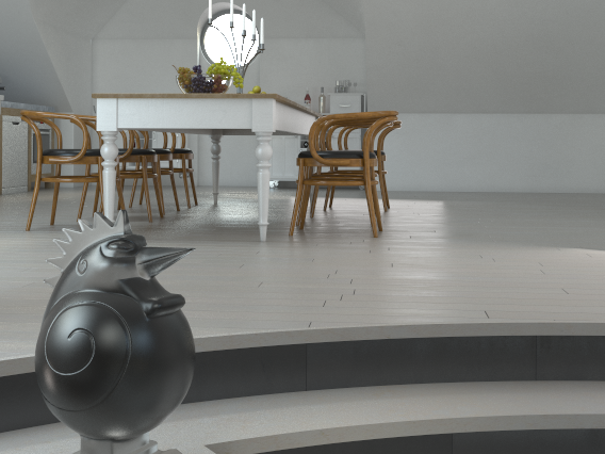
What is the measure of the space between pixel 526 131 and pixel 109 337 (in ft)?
31.5

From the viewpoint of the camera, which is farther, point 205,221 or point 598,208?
point 598,208

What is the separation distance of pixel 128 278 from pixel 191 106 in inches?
129

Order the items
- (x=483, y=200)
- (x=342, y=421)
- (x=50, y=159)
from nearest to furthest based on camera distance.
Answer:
1. (x=342, y=421)
2. (x=50, y=159)
3. (x=483, y=200)

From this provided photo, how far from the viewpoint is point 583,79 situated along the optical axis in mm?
10281

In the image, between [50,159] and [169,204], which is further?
[169,204]

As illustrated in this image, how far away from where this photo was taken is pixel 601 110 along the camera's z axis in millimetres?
10708

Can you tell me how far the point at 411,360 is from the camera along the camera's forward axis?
9.20 feet

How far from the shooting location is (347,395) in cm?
268

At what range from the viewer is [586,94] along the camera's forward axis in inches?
413

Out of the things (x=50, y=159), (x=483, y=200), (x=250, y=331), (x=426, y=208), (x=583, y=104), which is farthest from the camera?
(x=583, y=104)

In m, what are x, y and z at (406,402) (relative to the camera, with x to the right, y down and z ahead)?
(0.28, 0.47, 2.61)

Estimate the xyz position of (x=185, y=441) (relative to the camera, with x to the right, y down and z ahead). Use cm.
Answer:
(-27, 50, 226)

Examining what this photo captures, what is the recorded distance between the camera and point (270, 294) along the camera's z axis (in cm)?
333

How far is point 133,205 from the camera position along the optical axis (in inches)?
321

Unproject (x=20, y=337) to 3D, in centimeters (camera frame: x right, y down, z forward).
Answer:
(-76, 30, 257)

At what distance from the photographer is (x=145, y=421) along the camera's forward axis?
73.4 inches

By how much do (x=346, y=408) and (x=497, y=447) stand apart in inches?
15.7

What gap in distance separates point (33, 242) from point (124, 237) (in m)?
3.29

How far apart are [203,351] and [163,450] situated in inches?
17.1

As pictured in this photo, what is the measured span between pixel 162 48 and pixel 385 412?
998cm

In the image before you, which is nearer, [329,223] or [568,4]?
[329,223]

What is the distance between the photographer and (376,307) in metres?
3.09
